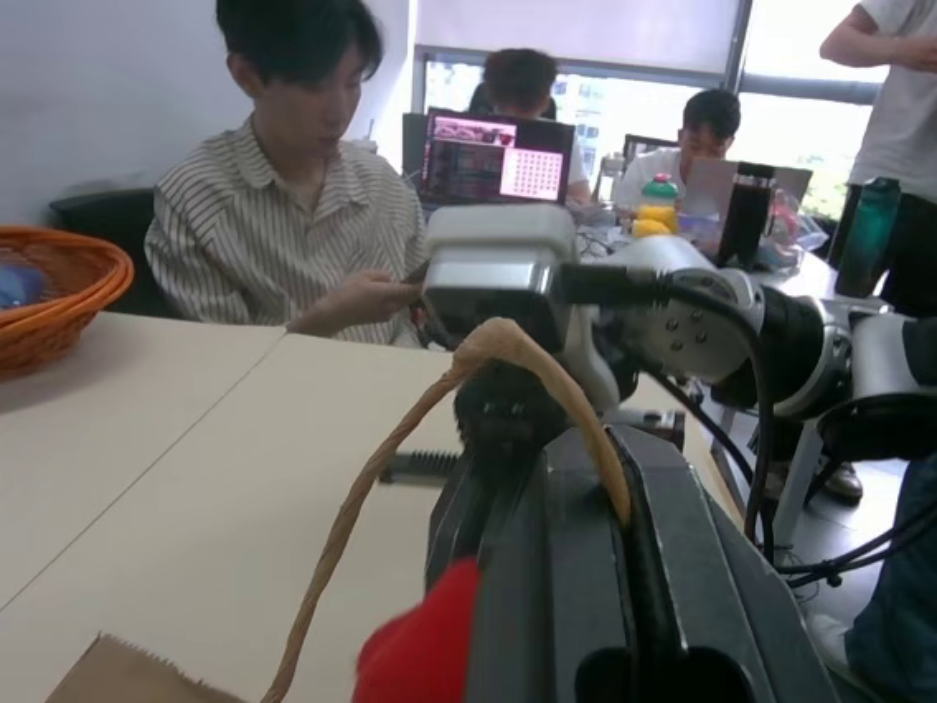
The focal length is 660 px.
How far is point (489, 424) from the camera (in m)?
0.198
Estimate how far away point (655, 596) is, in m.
0.061
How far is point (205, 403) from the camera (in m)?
0.555
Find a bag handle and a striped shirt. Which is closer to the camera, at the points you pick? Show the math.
Bag handle: pixel (512, 339), depth ≈ 8.9 cm
Striped shirt: pixel (240, 254), depth ≈ 90.7 cm
Compare the depths: 8.9 < 90.7
Closer: bag handle
